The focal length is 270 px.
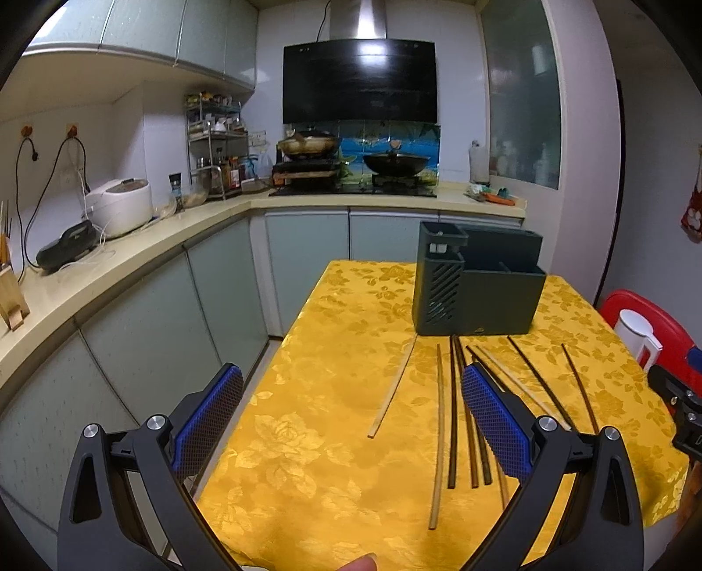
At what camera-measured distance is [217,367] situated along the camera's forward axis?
0.903 m

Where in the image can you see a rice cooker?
(118, 212)

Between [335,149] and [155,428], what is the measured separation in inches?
53.85

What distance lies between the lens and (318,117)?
123.7cm

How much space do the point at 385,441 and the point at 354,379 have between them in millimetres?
100

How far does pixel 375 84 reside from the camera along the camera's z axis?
1121 millimetres

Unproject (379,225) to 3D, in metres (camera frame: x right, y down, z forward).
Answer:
(0.118, -0.268, 1.063)

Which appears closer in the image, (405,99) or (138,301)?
(138,301)

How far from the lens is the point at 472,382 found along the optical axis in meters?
0.099

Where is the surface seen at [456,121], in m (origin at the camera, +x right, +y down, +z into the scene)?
(0.619, -0.990, 1.265)

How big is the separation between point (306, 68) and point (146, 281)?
1.346 m

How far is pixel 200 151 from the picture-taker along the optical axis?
1.112m

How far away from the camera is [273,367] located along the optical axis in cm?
34.9

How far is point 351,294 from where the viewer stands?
53.2cm

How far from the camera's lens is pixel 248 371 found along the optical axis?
116.2cm

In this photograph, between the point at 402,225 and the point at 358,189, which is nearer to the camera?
the point at 402,225

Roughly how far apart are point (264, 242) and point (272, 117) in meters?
0.876

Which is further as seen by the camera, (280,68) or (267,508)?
(280,68)
